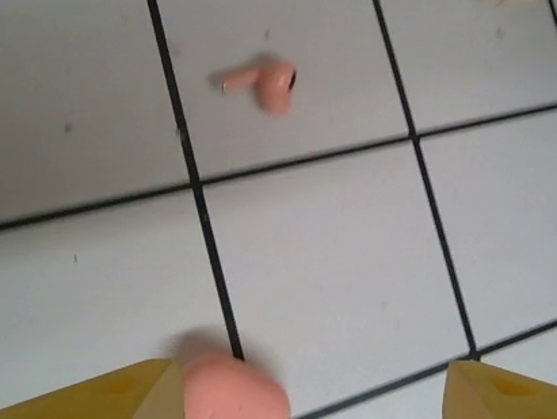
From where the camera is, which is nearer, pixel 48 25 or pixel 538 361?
pixel 48 25

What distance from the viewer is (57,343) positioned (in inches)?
7.70

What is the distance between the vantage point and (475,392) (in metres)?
0.078

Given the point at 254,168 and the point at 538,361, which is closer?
the point at 254,168

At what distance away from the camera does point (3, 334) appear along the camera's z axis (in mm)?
192

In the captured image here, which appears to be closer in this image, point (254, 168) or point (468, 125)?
point (254, 168)

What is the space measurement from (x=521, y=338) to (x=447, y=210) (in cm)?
6.7

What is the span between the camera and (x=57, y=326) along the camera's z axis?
0.644ft

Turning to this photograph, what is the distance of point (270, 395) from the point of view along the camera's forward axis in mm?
194

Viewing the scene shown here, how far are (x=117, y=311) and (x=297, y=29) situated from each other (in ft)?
0.452

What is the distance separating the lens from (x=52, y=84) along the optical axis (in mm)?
205

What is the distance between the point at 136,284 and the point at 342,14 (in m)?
0.146

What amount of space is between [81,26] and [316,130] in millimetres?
102

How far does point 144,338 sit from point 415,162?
0.135 m

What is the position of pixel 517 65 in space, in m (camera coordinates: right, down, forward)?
(0.119, -0.071, 0.258)

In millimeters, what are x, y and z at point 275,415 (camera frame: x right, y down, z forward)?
(-1, 73, 193)

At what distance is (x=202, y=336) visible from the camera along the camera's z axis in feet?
0.681

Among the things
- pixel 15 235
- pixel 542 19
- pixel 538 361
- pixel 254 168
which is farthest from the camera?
pixel 542 19

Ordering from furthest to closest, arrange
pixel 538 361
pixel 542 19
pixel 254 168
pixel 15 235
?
1. pixel 542 19
2. pixel 538 361
3. pixel 254 168
4. pixel 15 235

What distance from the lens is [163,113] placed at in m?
0.214

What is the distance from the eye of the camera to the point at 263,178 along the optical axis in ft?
0.723

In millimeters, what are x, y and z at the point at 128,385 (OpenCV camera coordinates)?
(-22, 25, 79)

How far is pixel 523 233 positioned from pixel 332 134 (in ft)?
0.339
